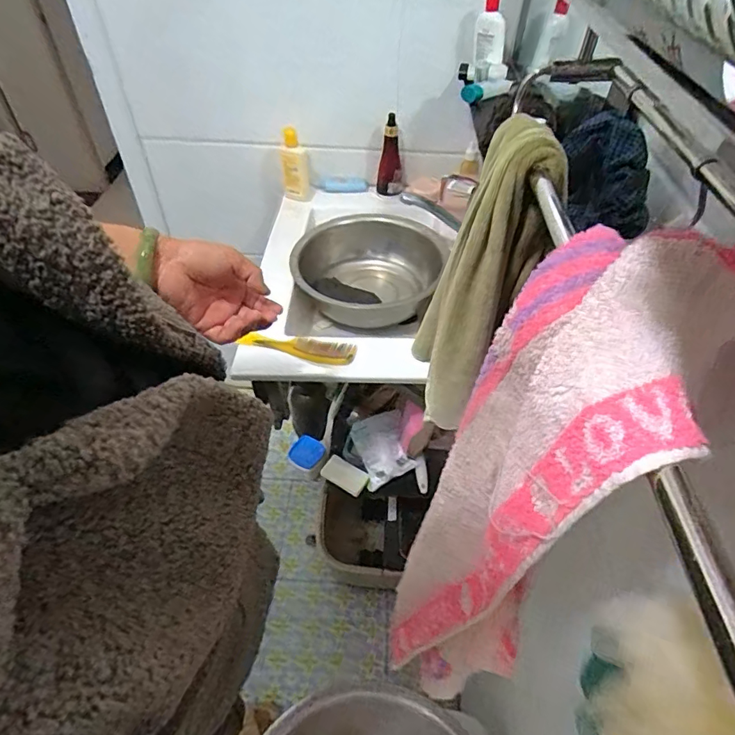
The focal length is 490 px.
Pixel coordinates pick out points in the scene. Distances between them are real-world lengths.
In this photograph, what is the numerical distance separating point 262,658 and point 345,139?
3.884ft

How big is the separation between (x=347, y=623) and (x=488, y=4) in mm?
1325

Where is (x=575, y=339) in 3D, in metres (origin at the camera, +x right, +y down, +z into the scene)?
(0.101, -0.014, 0.239)

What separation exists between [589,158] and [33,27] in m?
2.435

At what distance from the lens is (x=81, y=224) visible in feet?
0.744

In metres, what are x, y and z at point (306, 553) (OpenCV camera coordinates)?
(-0.162, 0.494, 1.308)

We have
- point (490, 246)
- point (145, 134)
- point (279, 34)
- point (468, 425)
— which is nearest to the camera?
point (468, 425)

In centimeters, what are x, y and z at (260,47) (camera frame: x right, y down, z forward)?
(-20.3, -60.8, 93.7)

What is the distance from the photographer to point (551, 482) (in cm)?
25.3

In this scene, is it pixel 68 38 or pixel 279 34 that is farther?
pixel 68 38

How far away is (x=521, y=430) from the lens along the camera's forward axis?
26.6cm

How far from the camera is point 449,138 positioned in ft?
3.364

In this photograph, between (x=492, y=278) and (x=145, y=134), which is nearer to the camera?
(x=492, y=278)

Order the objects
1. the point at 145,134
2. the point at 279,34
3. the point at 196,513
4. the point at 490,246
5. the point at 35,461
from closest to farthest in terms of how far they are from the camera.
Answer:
the point at 35,461
the point at 196,513
the point at 490,246
the point at 279,34
the point at 145,134

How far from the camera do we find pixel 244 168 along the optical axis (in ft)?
3.559

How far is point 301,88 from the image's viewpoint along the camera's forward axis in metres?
0.984

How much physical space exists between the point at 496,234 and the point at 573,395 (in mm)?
206

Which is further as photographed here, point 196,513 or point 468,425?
point 468,425

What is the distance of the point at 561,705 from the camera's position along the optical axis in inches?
28.47

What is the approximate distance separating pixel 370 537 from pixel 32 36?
2305 mm

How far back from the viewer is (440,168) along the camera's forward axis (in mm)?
1076

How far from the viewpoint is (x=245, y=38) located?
923 mm

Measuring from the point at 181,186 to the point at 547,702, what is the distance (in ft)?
4.030
